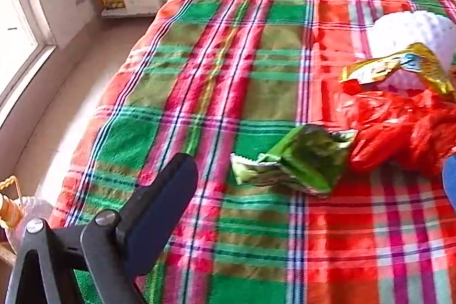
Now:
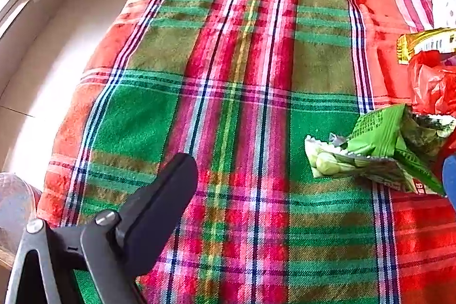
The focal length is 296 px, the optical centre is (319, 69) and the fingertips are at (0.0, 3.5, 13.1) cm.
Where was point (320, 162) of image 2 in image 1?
[239, 171]
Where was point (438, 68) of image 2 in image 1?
[359, 94]
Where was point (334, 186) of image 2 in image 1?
[260, 191]
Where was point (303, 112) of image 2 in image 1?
[248, 135]
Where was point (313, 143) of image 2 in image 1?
[235, 157]
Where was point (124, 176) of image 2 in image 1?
[116, 178]
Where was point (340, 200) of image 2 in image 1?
[262, 201]
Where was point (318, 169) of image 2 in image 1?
[239, 176]
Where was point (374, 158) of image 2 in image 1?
[270, 164]
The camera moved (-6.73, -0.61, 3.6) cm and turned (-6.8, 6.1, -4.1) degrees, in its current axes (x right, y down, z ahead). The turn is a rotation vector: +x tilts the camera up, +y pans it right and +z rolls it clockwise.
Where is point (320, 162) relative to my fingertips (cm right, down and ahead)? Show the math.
In image 1: (239, 171)
Lens distortion: small
Corrected for the turn = (239, 171) rotated by (6.8, -6.1, 4.1) degrees = (201, 129)
Disparity in x = 201 − 320 = -119 px
Pixels from centre = 201 − 319 = -118 px
Depth = (focal length × move right − pixels from centre × move ahead) ÷ disparity = (296 × (-6.73) − (-118) × 3.6) ÷ (-119) = (-1992.08 − (-424.8)) ÷ (-119) = -1567.28 ÷ (-119) = 13.2 cm
Right of the camera ≈ 0.1 cm
Down from the camera ≈ 4.3 cm
Offset = (right, down, depth) − fingertips = (0.1, 4.3, 13.2) − (0.0, 3.5, 13.1) = (0.1, 0.8, 0.1) cm
Is that point where the fingertips would close? yes
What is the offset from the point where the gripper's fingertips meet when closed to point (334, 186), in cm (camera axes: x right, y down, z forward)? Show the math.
In image 1: (260, 191)
Lens distortion: large, but it has little effect on this depth
Corrected for the turn = (260, 191) rotated by (6.8, -6.1, 4.1) degrees = (222, 149)
Disparity in x = 222 − 334 = -112 px
Pixels from centre = 222 − 319 = -97 px
Depth = (focal length × move right − pixels from centre × move ahead) ÷ disparity = (296 × (-6.73) − (-97) × 3.6) ÷ (-112) = (-1992.08 − (-349.2)) ÷ (-112) = -1642.88 ÷ (-112) = 14.7 cm
Right of the camera ≈ 0.8 cm
Down from the camera ≈ 6.1 cm
Offset = (right, down, depth) − fingertips = (0.8, 6.1, 14.7) − (0.0, 3.5, 13.1) = (0.8, 2.6, 1.6) cm
Is that point where the fingertips would close? no
